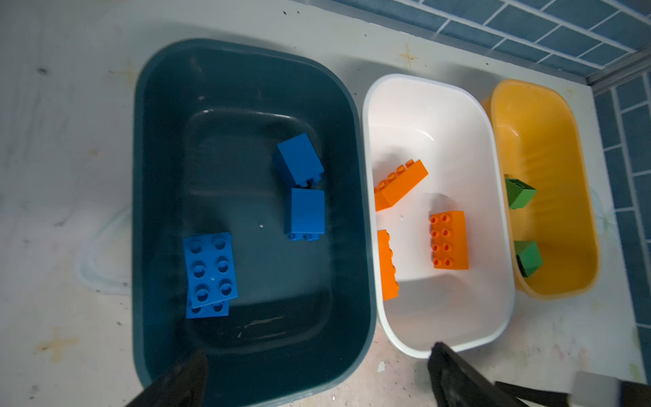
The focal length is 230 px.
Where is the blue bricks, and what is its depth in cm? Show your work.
Pixel: (210, 268)
Edges: (207, 234), (213, 317)
Apparent span = √((213 − 207)² + (317 − 234)²) = 83 px
Real span ≈ 6.6 cm
Distance = focal length × real span / apparent span = 230 × 6.6 / 83 = 18.3 cm
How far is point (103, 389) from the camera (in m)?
0.178
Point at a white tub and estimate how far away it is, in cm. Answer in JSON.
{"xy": [439, 87], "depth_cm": 23.5}
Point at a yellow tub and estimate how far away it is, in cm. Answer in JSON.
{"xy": [550, 105], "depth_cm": 30.1}
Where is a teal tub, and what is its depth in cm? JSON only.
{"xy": [247, 70], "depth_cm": 18.9}
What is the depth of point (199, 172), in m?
0.212
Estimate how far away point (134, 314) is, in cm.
13.5
